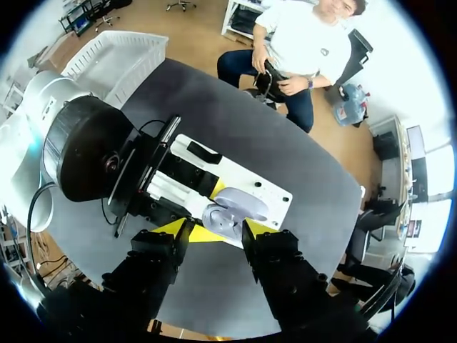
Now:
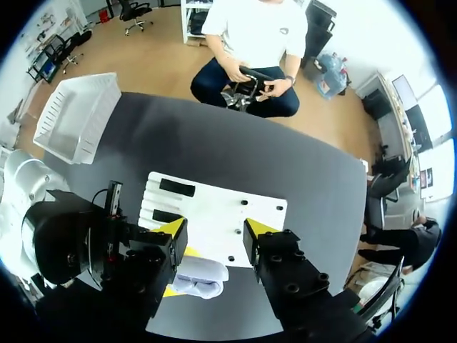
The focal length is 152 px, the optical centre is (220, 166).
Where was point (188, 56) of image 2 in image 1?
[222, 46]
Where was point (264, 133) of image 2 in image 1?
[286, 131]
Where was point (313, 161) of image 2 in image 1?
[321, 169]
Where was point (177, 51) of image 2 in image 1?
[213, 40]
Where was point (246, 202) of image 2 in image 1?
[260, 184]
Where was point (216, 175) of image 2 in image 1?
[238, 153]
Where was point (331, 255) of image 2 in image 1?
[316, 261]
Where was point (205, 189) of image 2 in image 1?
[226, 162]
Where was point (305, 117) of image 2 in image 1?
[317, 135]
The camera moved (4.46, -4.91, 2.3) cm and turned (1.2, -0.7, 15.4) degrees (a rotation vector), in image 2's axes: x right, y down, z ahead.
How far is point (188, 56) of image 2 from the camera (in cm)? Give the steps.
Same point in image 1: (222, 46)
Lens distortion: too large to triangulate
Estimated depth ≈ 131.3 cm
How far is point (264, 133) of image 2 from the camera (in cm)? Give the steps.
Same point in image 1: (286, 131)
Lens distortion: too large to triangulate
Estimated depth ≈ 34.0 cm
